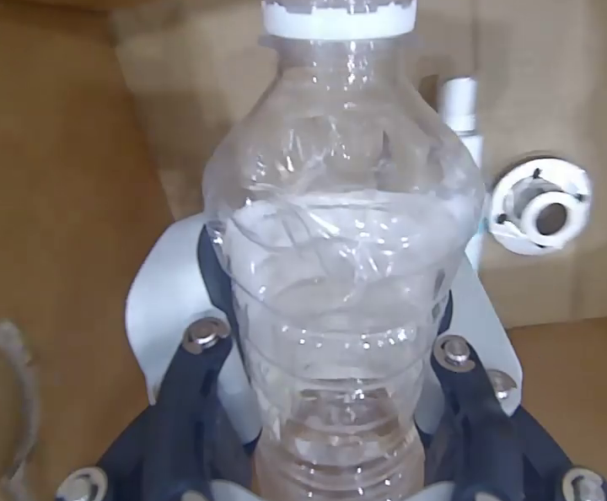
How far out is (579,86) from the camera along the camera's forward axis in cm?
18.8

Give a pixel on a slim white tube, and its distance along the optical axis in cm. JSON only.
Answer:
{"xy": [461, 110], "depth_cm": 17.6}

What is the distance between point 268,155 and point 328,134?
0.044 ft

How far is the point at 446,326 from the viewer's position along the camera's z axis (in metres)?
0.099

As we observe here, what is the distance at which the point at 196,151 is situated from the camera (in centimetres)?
22.7

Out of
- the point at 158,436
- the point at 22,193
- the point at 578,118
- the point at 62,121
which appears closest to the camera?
the point at 158,436

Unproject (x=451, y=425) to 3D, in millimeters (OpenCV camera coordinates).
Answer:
(29, 35, 77)

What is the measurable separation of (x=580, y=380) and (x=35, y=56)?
292 mm

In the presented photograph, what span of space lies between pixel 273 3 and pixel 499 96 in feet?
0.525

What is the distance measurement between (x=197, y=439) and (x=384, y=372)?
0.043 m

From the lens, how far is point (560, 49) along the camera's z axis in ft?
0.598

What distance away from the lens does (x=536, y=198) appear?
19.4cm

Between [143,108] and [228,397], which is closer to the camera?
[228,397]

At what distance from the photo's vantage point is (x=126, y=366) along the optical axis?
0.581 feet

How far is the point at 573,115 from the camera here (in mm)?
193

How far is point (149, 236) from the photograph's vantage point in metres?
0.212

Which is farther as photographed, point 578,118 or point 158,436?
point 578,118

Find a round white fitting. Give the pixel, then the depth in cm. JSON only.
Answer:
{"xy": [544, 208], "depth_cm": 19.8}

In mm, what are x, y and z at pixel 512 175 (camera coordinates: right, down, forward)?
(111, -40, 205)

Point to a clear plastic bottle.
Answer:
(338, 208)
